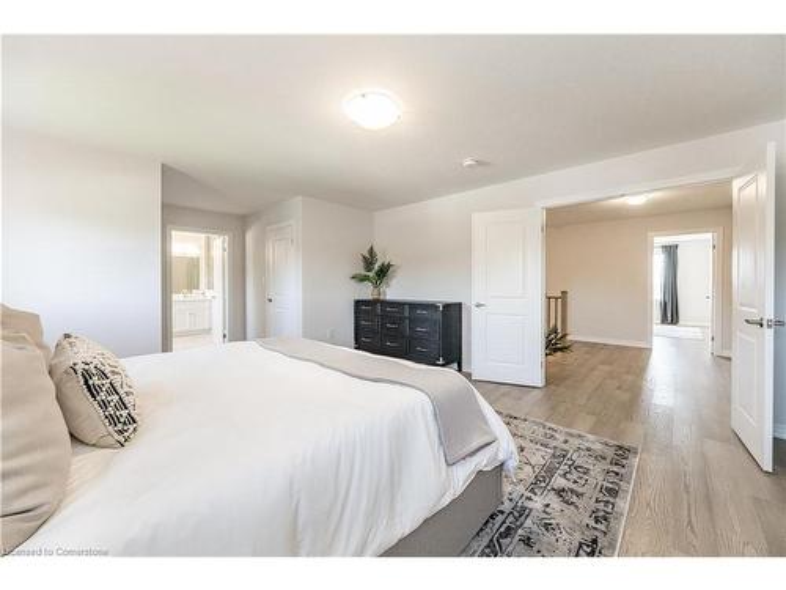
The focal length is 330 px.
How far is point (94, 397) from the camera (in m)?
0.979
